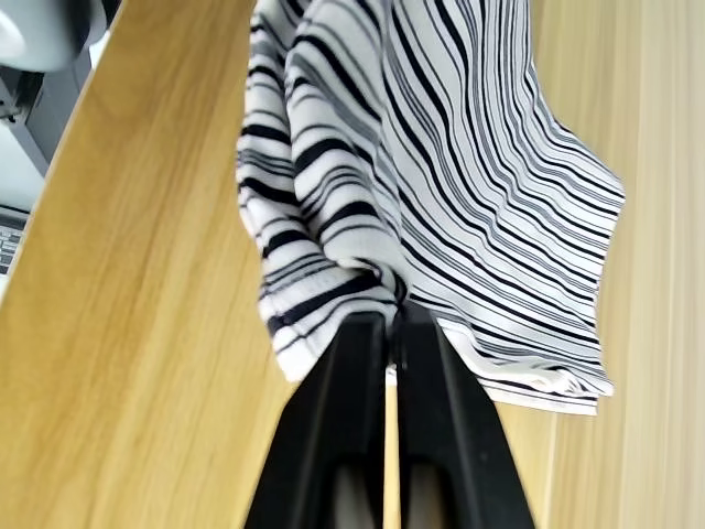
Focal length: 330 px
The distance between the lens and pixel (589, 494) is 12.5 in.
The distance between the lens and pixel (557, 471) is 11.3 in.
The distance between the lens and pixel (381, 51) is 5.4 in.
